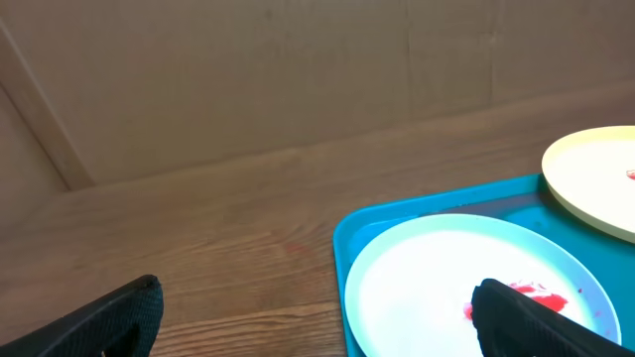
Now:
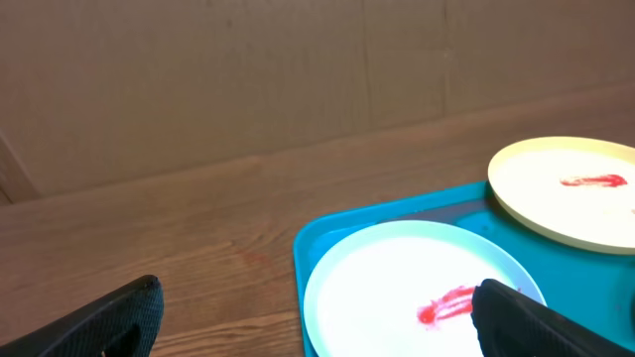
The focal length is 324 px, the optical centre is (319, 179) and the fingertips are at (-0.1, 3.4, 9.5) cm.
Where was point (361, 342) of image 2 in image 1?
[404, 337]
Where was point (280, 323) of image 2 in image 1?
[320, 314]
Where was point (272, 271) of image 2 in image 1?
[312, 261]
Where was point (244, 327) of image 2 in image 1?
[284, 316]
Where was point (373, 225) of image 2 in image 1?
[415, 218]
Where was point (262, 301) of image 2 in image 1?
[302, 291]
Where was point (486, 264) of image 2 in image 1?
[541, 262]
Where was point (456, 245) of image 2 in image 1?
[506, 241]
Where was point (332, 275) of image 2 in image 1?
[374, 268]
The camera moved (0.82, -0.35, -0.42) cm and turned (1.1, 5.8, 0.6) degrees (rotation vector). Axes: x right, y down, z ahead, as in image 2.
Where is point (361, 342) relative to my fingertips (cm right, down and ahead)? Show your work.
Match in image 1: (404, 337)
Lens distortion: small
Corrected for the turn = (404, 337) rotated by (-1.1, -5.8, -0.6) degrees = (372, 341)
Shift in x = 372 - 361 = 11 px
Pixels from centre = 372 - 319 = 53 px
Depth = (focal length × move right - pixels from centre × move ahead) / shift = (324 × 0.82 - 53 × (-0.42)) / 11 = (265.68 - (-22.26)) / 11 = 287.94 / 11 = 26.2 cm
Right of the camera = (x - centre x) × depth / focal length = (361 - 319) × 26.2 / 324 = 3.4 cm
Down from the camera = (y - centre y) × depth / focal length = (342 - 179) × 26.2 / 324 = 13.2 cm
Offset = (right, down, depth) - fingertips = (3.4, 13.2, 26.2) - (-0.1, 3.4, 9.5) = (3.5, 9.8, 16.7) cm
Between the fingers? no
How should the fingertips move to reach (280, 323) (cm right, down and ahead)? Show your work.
Match in image 1: (320, 314)
Lens distortion: small
Corrected for the turn = (320, 314) rotated by (-1.1, -5.8, -0.6) degrees = (288, 322)
Shift in x = 288 - 280 = 8 px, too small to triangulate
Estimated depth ≈ 28.5 cm
Right of the camera = (x - centre x) × depth / focal length = (280 - 319) × 28.5 / 324 = -3.4 cm
Down from the camera = (y - centre y) × depth / focal length = (323 - 179) × 28.5 / 324 = 12.7 cm
Offset = (right, down, depth) - fingertips = (-3.4, 12.7, 28.5) - (-0.1, 3.4, 9.5) = (-3.3, 9.3, 19.0) cm
Between the fingers? no
